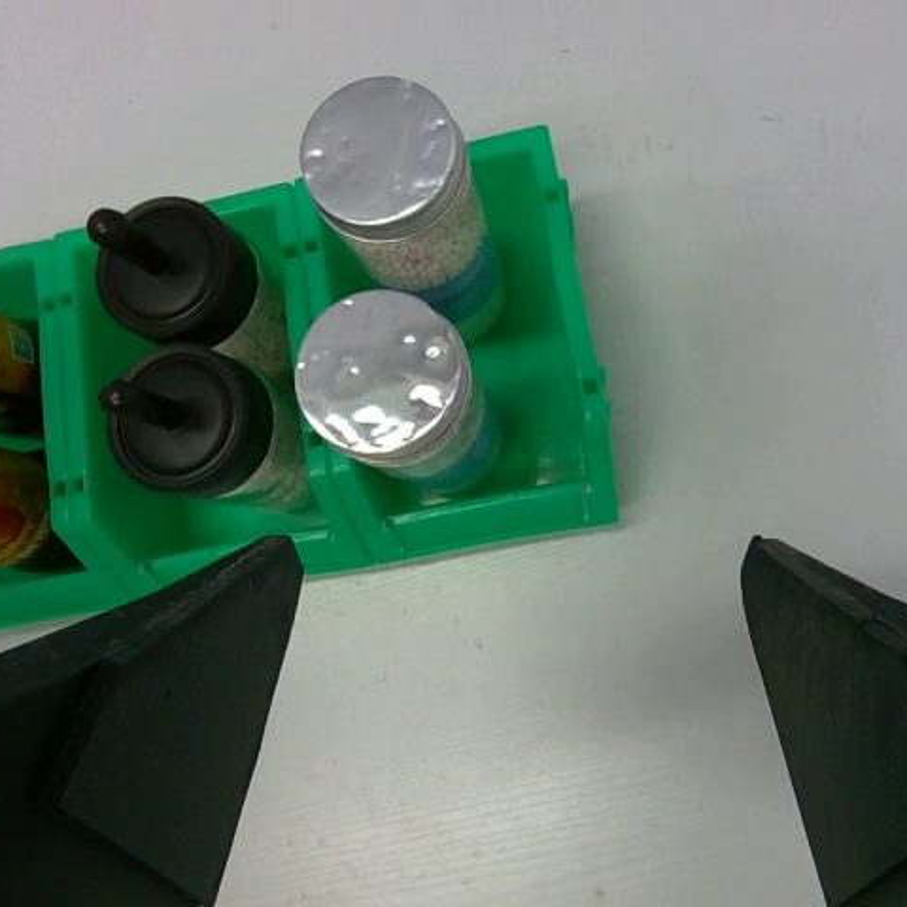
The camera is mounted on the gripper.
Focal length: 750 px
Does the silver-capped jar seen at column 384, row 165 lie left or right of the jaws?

Aligning the TCP with the silver-capped jar seen at column 384, row 165 requires a shift to the left.

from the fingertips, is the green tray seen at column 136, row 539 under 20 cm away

Nope.

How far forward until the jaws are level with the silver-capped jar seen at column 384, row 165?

Along the gripper's pointing direction, the silver-capped jar seen at column 384, row 165 lies ahead of the fingertips by 6.3 in.

